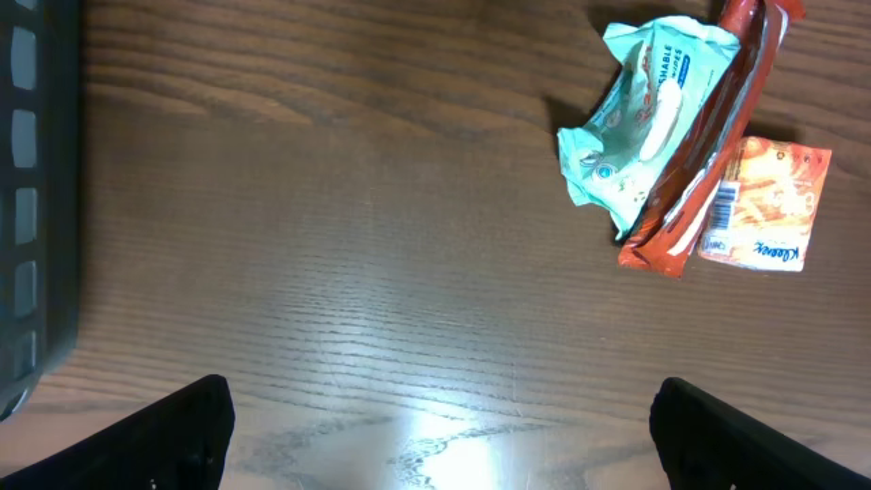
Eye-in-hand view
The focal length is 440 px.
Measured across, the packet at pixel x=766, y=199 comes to 5.5 centimeters.
